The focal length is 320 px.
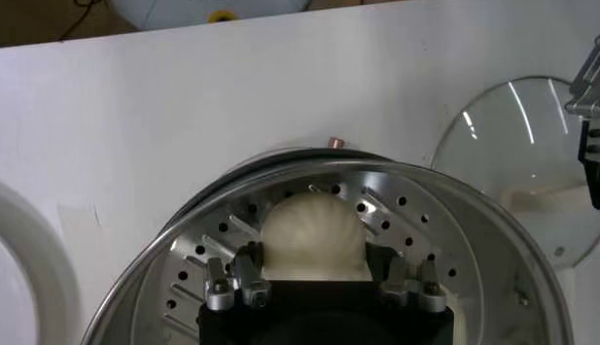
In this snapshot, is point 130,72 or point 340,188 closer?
point 340,188

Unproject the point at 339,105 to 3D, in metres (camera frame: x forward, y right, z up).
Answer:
(0.381, 0.047, 0.080)

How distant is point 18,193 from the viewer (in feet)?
1.12

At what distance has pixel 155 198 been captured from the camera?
36.1cm

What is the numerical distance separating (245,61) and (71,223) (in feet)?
0.87

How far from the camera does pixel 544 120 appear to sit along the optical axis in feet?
1.38

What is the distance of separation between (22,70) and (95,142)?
98 mm

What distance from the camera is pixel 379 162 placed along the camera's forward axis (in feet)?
0.66

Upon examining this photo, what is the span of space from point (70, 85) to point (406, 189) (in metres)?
0.35

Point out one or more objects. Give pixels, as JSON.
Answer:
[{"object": "baozi", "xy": [311, 233]}]

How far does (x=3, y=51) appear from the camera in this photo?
32.4 centimetres

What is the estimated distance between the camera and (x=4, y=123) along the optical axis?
1.086 feet

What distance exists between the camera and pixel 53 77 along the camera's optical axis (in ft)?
1.09

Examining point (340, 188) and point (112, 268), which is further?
point (112, 268)

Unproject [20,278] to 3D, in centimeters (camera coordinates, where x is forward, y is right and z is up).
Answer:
(32.4, -28.7, -10.9)

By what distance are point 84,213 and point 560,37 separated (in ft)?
2.05

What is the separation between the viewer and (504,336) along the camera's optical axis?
230mm

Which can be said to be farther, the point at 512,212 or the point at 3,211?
the point at 512,212
